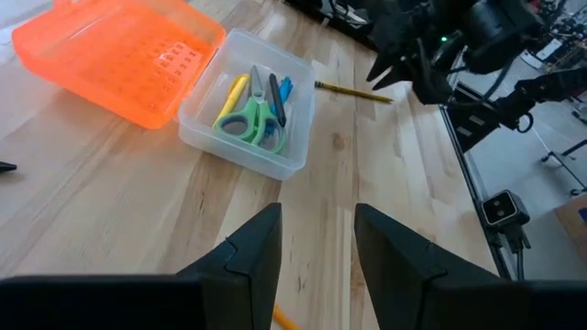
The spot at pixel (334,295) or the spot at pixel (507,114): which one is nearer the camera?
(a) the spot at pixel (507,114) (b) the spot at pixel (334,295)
b

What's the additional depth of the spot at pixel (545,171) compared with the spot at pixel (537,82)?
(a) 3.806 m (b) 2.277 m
b

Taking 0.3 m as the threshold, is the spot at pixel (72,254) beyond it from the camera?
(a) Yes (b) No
b

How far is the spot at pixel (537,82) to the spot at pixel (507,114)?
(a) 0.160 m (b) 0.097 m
b

